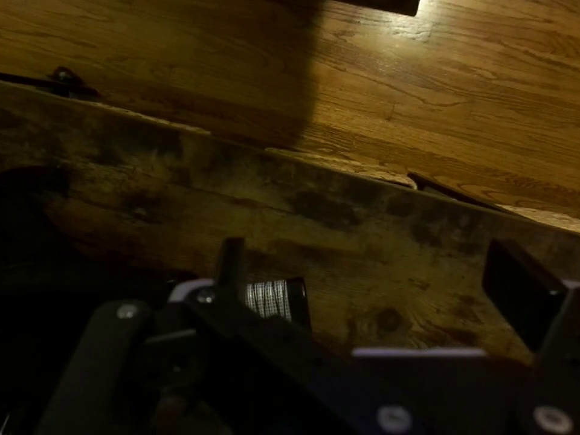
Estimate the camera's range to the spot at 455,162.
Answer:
47.2 in or so.
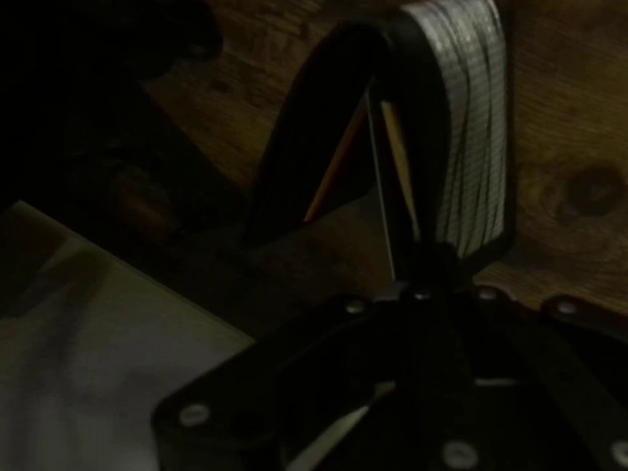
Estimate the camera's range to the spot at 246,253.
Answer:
12.8 in or so.
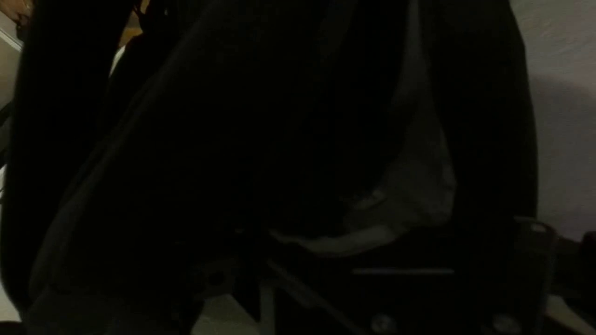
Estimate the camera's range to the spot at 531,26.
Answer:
10.5 in or so.
